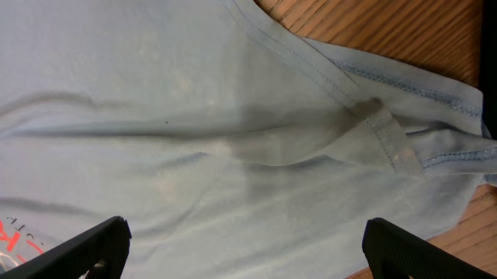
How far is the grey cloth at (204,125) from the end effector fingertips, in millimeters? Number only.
118
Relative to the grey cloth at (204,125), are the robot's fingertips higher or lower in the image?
lower
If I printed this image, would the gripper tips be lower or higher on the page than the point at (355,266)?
higher
